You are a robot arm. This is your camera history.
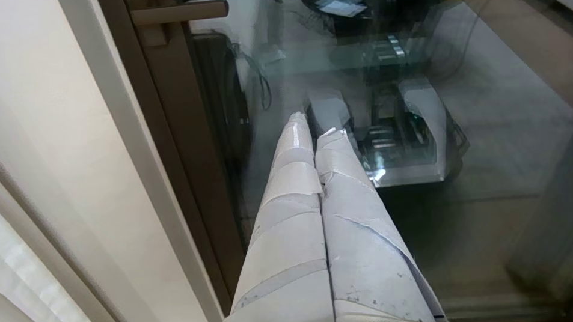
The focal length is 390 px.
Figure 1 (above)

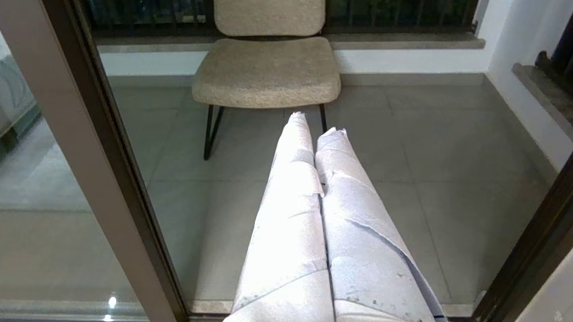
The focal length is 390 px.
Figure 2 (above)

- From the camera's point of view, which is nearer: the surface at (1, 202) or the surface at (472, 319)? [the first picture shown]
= surface at (1, 202)
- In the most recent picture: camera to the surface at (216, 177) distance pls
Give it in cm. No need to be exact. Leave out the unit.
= 175
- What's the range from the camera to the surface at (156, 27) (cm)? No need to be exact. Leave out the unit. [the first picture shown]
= 49
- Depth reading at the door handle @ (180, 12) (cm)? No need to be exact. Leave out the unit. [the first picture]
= 47
